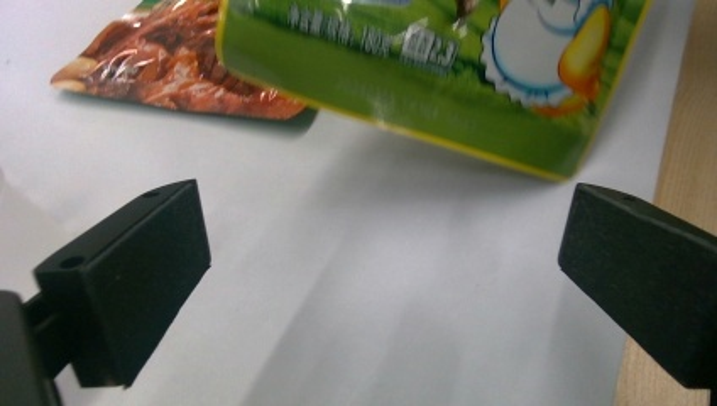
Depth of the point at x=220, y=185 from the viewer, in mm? About 172 millimetres.
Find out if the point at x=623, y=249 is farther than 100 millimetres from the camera No.
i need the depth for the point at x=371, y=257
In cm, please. About 14.6 centimetres.
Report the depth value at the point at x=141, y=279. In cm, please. About 6.5 centimetres.
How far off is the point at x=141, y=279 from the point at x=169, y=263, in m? About 0.007 metres.
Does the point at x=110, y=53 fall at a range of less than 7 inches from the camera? No.
